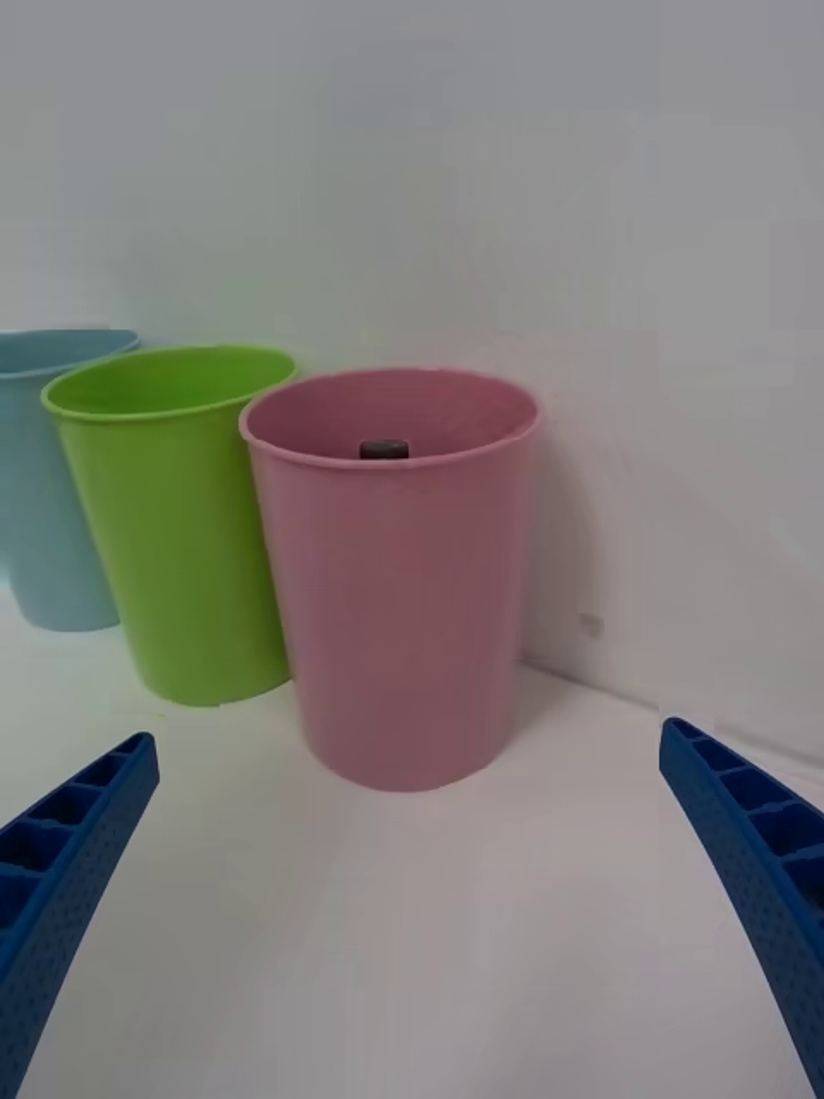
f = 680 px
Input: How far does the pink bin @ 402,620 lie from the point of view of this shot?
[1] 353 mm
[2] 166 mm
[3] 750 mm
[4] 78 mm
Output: 1
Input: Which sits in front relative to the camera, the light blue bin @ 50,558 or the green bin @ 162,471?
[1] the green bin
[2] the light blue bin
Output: 1
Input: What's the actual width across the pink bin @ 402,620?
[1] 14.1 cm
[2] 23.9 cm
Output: 1
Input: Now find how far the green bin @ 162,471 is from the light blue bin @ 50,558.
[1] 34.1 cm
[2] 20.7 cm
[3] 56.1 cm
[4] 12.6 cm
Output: 2
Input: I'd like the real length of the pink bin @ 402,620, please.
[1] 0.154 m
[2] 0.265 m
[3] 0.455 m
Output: 2
